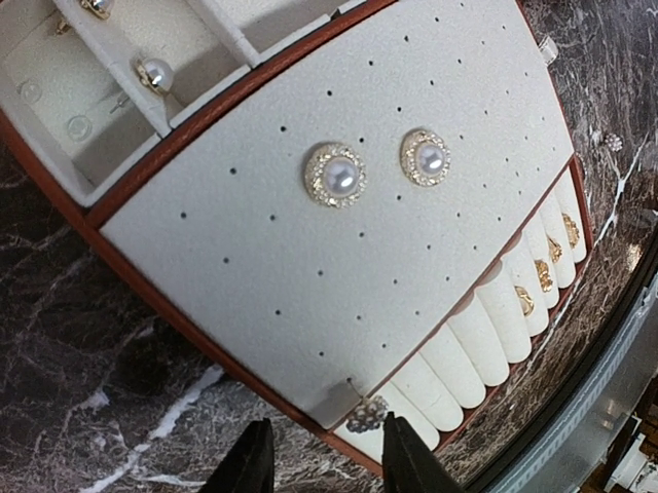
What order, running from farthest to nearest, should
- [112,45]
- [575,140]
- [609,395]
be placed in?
[609,395] → [575,140] → [112,45]

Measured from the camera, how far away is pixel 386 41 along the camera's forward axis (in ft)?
0.261

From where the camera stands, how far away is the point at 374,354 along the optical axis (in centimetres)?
10.1

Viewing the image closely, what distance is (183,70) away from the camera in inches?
3.12

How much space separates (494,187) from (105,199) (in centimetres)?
11.0

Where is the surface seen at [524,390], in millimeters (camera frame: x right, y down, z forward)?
(137, 96, 196)

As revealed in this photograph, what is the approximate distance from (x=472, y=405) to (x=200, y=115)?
147mm

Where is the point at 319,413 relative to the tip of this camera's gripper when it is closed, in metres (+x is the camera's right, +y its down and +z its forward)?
(-0.003, -0.004, 0.007)

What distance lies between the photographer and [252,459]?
70 millimetres

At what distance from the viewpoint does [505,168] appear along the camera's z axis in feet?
0.348

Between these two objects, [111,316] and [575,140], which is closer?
[111,316]

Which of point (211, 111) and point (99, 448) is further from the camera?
point (99, 448)

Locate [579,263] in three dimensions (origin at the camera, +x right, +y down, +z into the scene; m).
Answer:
(0.134, 0.008, 0.149)

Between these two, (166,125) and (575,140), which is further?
(575,140)

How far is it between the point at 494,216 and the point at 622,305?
0.957 ft

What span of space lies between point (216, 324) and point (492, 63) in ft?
0.371

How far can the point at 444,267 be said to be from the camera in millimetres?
104

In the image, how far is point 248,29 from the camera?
3.17 inches

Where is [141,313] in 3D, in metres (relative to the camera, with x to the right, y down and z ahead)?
(-0.052, 0.019, 0.094)

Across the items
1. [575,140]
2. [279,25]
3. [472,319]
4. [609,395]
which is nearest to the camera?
[279,25]

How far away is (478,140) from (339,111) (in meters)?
0.048

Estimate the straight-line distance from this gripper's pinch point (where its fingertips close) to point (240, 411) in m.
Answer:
0.038

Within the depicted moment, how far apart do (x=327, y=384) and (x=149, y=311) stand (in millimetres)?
56

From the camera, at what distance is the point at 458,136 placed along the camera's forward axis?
95 millimetres

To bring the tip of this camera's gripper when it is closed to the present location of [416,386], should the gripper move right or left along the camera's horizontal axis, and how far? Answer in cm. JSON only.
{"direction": "right", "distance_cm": 3.2}

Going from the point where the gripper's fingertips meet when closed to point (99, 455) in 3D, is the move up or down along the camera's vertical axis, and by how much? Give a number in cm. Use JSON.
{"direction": "down", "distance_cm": 2.2}

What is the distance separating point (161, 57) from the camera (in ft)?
0.249
